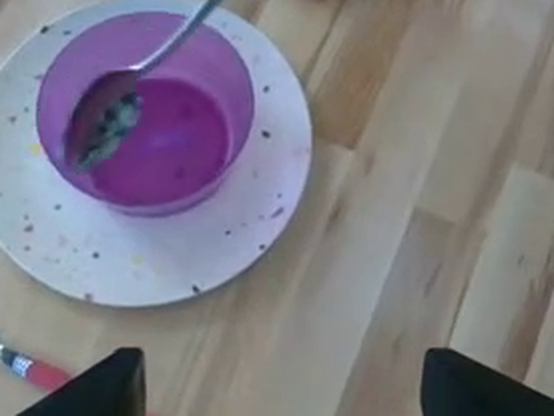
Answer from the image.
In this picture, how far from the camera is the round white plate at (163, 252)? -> ~36.1 centimetres
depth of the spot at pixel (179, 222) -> ~36.9 centimetres
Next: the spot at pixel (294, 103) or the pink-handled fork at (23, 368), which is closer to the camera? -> The pink-handled fork at (23, 368)
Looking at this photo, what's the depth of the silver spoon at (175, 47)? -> ~37.4 centimetres
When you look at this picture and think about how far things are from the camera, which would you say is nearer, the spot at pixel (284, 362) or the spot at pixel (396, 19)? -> The spot at pixel (284, 362)
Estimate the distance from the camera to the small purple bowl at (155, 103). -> ~39.2 centimetres
